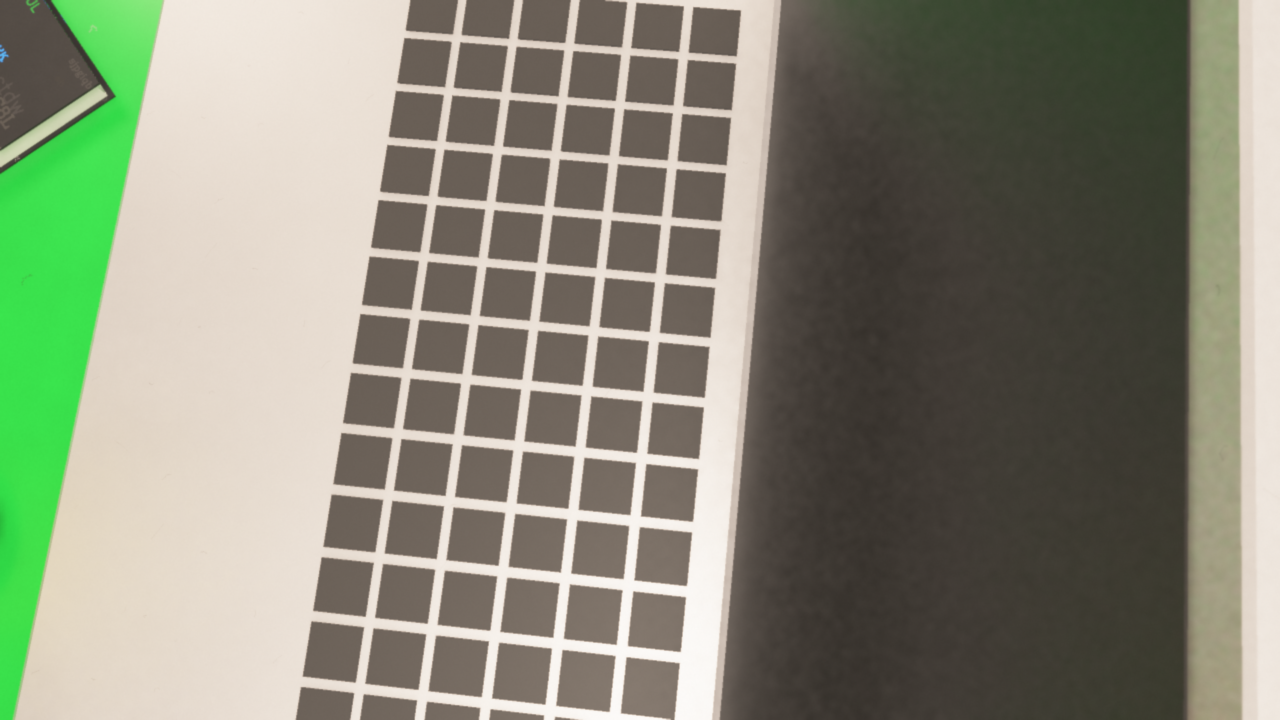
How far back from the spot at pixel 893,502 is the spot at pixel 102,359 along the optical axis? I need it in m. Return JSON. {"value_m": 0.120}
Give the depth of the laptop @ 683,367 relative to the camera. I need it in m. Return JSON. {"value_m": 0.304}
what depth is the spot at pixel 768,637 at
I need it in m. Return JSON. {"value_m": 0.249}
Next: the spot at pixel 139,535 or the spot at pixel 861,554, which is closer to the camera? Return JSON. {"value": "spot at pixel 861,554"}
Estimate, in the real 3D scene, the distance from the spot at pixel 102,359 to the laptop @ 683,367. I need it in m. Return JSON. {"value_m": 0.185}
